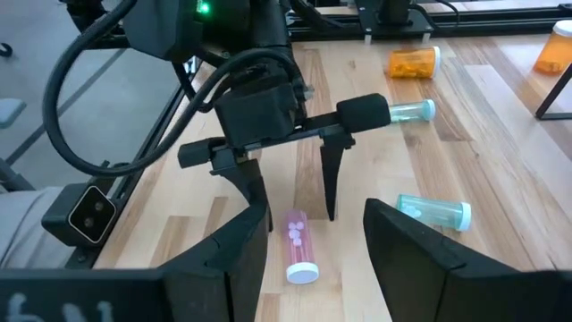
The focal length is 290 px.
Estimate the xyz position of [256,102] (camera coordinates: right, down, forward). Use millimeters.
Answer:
(-21, -40, 190)

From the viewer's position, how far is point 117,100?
1977 millimetres

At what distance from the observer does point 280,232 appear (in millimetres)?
285

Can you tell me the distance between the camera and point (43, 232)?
1.695ft

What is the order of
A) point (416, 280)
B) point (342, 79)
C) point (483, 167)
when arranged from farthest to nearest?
point (342, 79)
point (483, 167)
point (416, 280)

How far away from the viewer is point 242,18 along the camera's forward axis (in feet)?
0.673

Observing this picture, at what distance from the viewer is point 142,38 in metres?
0.186

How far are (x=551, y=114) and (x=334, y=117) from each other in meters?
0.328

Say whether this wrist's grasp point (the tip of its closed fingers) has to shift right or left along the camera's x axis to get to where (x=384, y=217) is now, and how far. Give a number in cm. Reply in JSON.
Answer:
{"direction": "right", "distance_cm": 1.8}

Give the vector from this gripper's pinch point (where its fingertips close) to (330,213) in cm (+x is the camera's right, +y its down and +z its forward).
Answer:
(2.6, 2.8, 15.7)

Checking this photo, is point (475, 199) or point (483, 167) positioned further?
point (483, 167)

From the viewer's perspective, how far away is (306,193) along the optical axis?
314 millimetres

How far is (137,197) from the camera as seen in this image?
32.5 centimetres

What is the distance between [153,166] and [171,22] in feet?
0.742

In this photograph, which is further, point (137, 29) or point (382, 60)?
point (382, 60)

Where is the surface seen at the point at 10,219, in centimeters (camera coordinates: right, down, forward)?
(-52.2, 10.6, 53.5)

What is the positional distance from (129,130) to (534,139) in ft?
6.210

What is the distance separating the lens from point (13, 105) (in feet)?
1.965

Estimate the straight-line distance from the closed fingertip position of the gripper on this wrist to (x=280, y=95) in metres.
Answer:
0.101

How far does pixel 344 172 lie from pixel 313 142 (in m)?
0.060

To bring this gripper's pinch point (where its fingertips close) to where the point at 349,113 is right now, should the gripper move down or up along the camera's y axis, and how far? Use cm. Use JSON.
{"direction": "up", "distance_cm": 5.8}

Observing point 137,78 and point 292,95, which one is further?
point 137,78

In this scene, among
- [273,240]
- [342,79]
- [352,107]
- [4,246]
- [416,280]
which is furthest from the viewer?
[4,246]

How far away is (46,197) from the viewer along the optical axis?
22.75 inches

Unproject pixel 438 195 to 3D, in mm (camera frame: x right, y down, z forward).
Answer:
(156, 34, 302)

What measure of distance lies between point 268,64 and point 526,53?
50.7cm

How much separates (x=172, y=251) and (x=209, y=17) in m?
0.210
